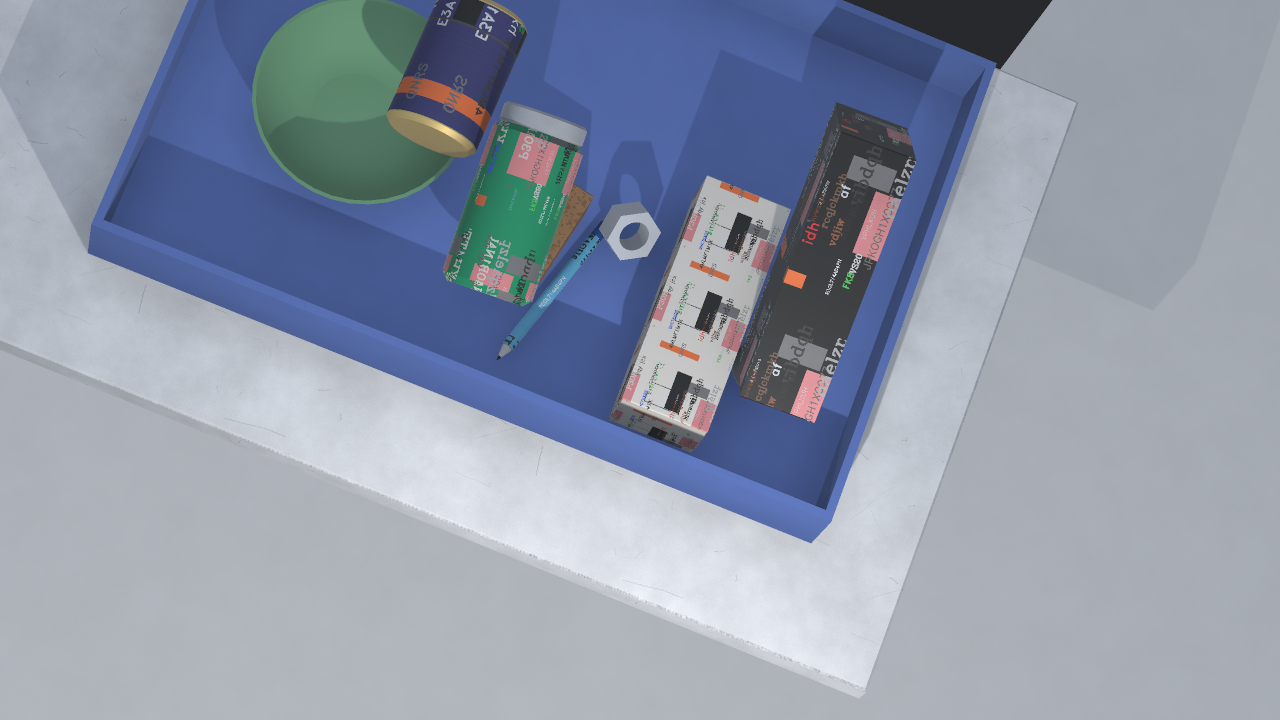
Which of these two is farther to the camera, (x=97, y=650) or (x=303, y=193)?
(x=97, y=650)

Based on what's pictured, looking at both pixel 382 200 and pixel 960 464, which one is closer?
pixel 382 200

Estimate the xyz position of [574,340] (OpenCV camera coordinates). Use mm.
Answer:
(-51, -15, 3145)

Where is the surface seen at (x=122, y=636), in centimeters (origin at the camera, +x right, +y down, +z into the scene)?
(-50.4, 26.9, 394.0)

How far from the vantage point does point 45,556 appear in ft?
12.954

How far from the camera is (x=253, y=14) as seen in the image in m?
3.171

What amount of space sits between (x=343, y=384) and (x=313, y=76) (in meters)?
0.247

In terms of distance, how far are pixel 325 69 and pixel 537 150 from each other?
22.4 centimetres

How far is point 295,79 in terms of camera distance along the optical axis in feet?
10.337

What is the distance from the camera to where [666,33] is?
322.5cm

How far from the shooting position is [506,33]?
307.9 cm

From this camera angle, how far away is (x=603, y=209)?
317.7 cm

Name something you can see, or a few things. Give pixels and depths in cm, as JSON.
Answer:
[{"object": "pen", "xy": [551, 291], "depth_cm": 314.2}, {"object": "can", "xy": [457, 75], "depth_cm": 306.0}]

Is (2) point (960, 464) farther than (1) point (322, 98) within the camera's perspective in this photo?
Yes

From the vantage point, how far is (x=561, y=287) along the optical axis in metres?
3.146

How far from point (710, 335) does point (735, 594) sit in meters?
0.201

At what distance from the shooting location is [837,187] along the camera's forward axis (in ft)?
9.642

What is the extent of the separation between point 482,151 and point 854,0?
87.2cm
